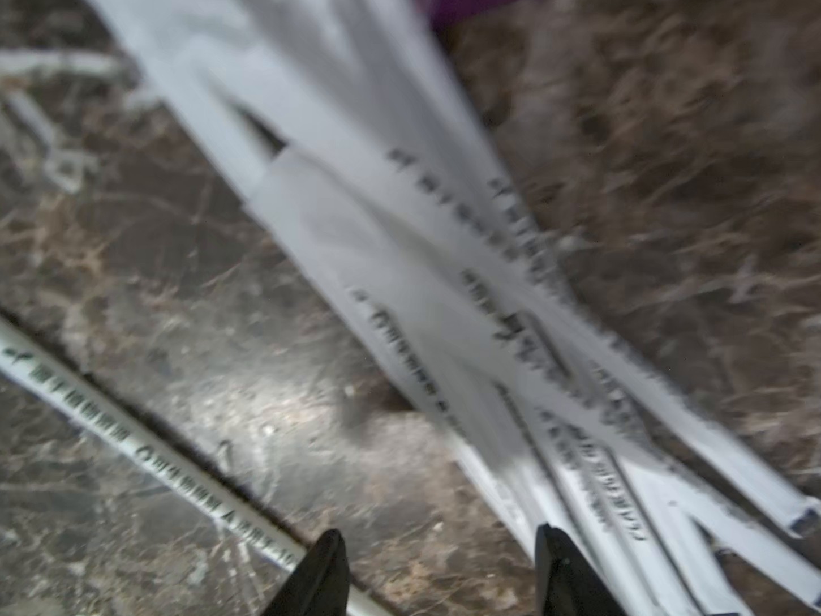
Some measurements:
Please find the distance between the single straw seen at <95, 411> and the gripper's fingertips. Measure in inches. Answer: About 4.0 inches from the single straw seen at <95, 411>.
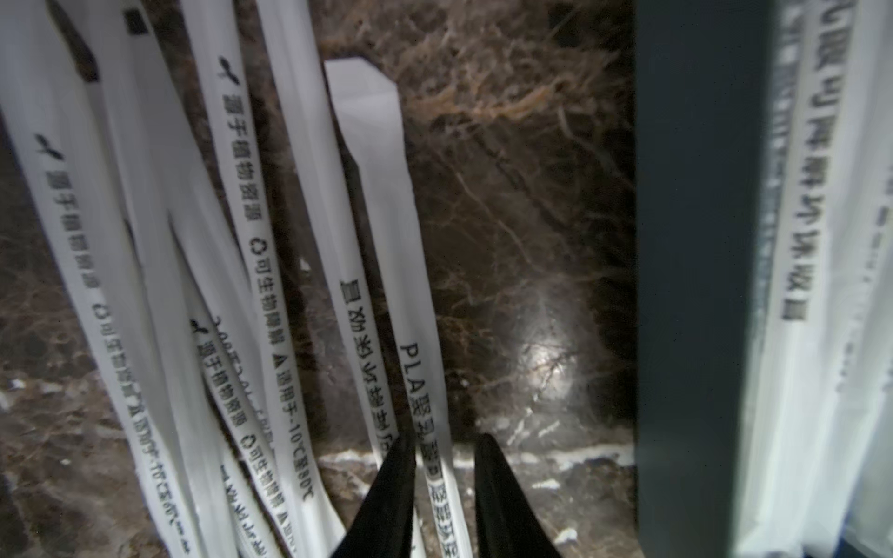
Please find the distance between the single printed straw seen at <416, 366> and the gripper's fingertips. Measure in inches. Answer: About 1.0 inches from the single printed straw seen at <416, 366>.
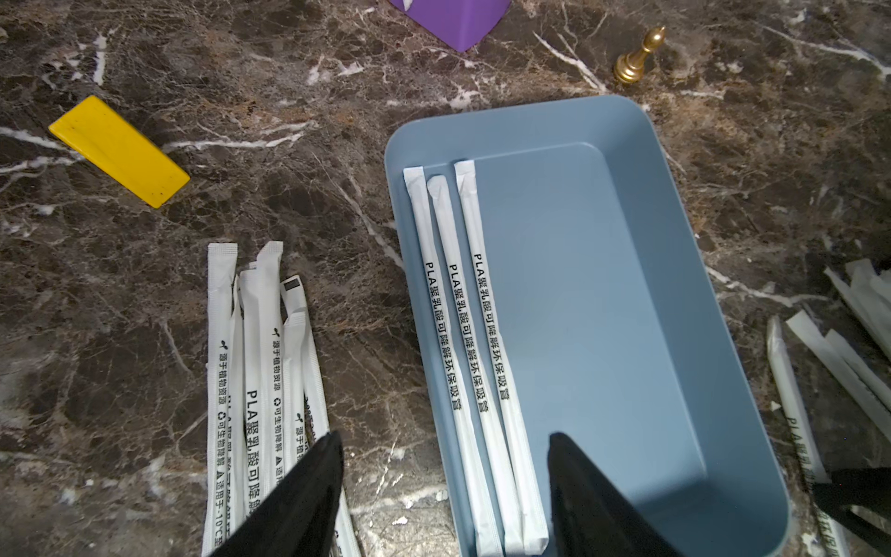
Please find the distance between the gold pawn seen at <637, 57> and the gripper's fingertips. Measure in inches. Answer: About 12.4 inches from the gold pawn seen at <637, 57>.
